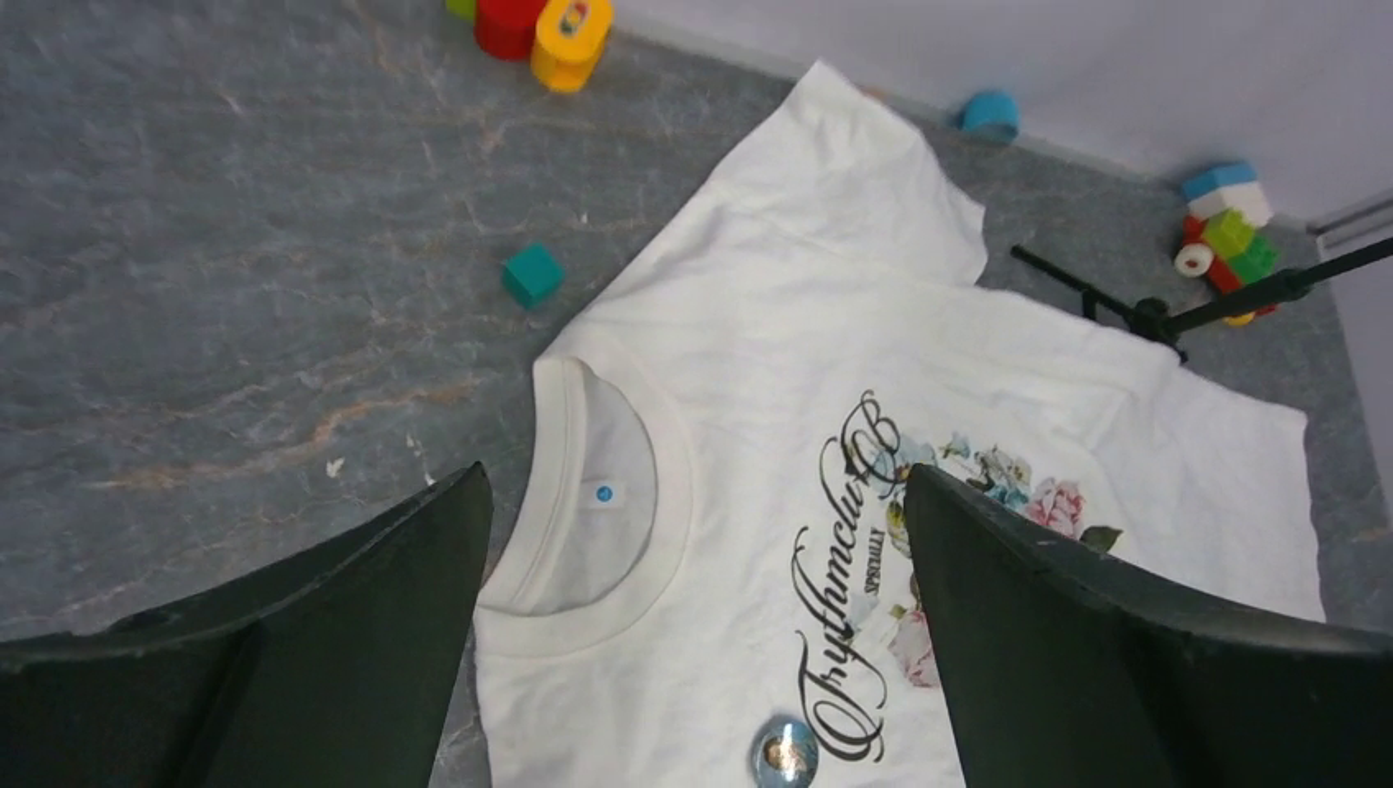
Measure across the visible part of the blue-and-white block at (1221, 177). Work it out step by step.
Physical size ≈ 7.0 cm
Edge pixels: (1181, 189), (1254, 169)
Apparent size = sqrt((1254 - 1181)^2 + (189 - 169)^2) = 76 px
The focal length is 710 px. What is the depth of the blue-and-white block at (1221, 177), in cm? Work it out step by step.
Depth = focal length * physical size / apparent size = 710 * 7.0 / 76 = 65.4 cm
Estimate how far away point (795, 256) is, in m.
0.49
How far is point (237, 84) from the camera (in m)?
0.39
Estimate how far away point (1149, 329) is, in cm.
52.0
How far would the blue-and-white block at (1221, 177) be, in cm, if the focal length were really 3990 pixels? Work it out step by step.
Depth = focal length * physical size / apparent size = 3990 * 7.0 / 76 = 367.5 cm
